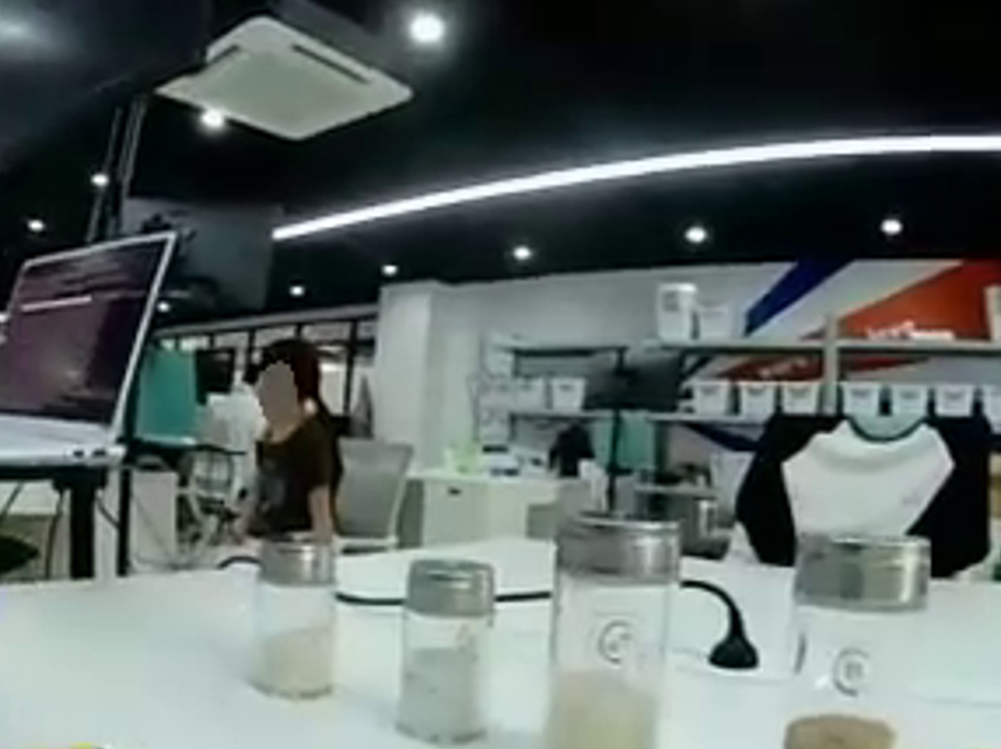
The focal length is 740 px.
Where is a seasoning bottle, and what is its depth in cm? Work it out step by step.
Location: (614, 565)
Edge pixels: (552, 653), (664, 661)
Size in the image = sqrt((664 - 552)**2 + (661 - 653)**2) = 112 px
Actual size ~ 4.8 cm
Distance from the camera = focal length * actual size / size in the image = 740 * 4.8 / 112 = 31.7 cm
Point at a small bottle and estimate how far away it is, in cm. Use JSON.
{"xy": [449, 593], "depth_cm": 35.2}
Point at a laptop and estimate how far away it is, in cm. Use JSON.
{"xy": [85, 302], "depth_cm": 75.0}
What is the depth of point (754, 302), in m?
5.355
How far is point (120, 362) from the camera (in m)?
0.692
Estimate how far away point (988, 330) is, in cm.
428.0
